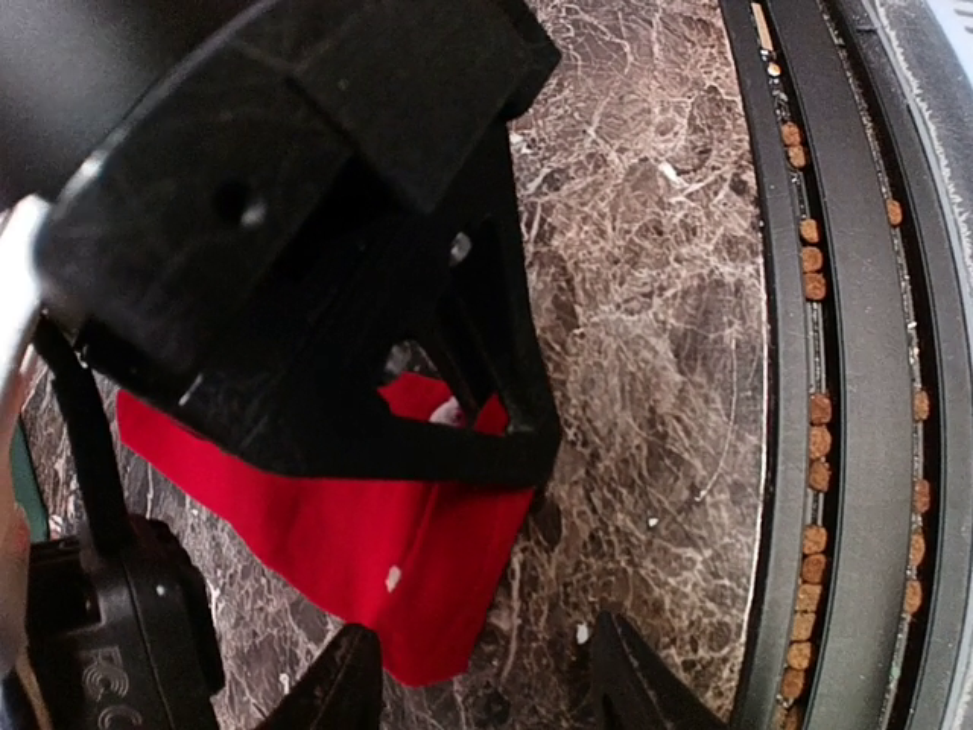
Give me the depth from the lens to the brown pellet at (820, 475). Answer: The image puts the brown pellet at (820, 475) at a depth of 110 mm.
